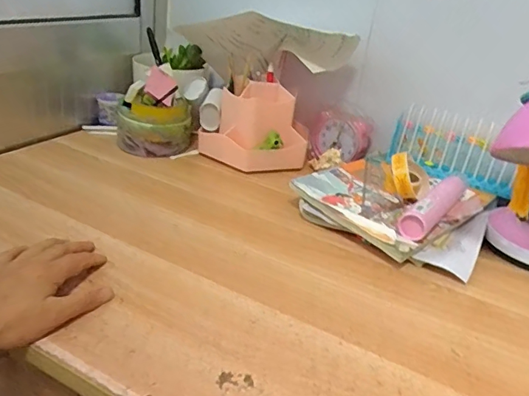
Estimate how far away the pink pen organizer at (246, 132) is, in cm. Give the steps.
Endpoints: (197, 136), (307, 136)
Actual span: about 17.6 cm
Span in the image = 307 - 197 = 110 px
Focal length: about 490 px
Distance from the camera = focal length * actual span / span in the image = 490 * 17.6 / 110 = 78.4 cm
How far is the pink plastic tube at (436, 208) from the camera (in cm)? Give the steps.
Endpoints: (402, 236), (461, 177)
Actual span: about 10.8 cm
Span in the image = sqrt((461 - 402)^2 + (236 - 177)^2) = 83 px
Distance from the camera = focal length * actual span / span in the image = 490 * 10.8 / 83 = 63.8 cm
